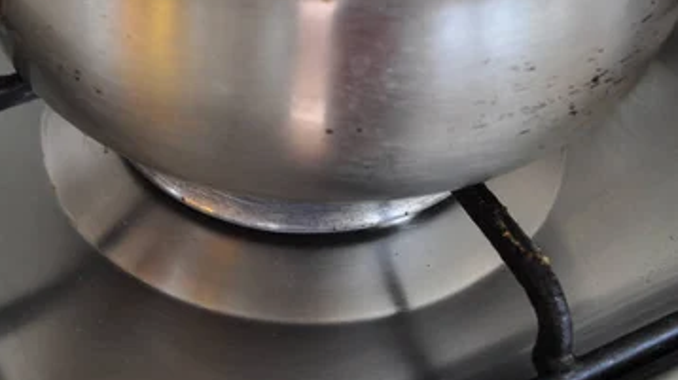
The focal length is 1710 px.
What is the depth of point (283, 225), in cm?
44.9
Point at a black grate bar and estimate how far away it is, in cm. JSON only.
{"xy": [527, 276], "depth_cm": 41.4}
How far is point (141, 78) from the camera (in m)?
0.377
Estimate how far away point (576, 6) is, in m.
0.371
